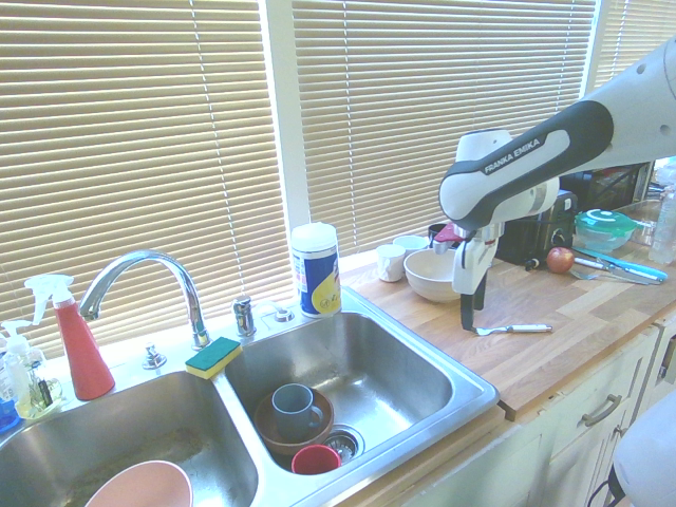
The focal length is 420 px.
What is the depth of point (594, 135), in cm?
41.8
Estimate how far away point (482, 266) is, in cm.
72.9
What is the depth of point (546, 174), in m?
0.468
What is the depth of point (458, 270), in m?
0.685
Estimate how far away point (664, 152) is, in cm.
41.1
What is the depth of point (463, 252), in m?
0.665
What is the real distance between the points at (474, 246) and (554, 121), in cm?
27.2
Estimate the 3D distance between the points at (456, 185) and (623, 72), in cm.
21.8
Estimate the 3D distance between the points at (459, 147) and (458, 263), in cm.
19.2
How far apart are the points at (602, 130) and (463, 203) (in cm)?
18.9
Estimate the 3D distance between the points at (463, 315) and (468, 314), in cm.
1.1
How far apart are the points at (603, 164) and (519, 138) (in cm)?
9.3
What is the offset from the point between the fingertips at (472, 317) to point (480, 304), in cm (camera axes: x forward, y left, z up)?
2.7, -2.4, 2.1
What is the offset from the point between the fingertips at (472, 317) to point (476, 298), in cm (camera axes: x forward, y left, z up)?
2.6, -1.7, 3.4
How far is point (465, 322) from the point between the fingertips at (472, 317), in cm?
5.1
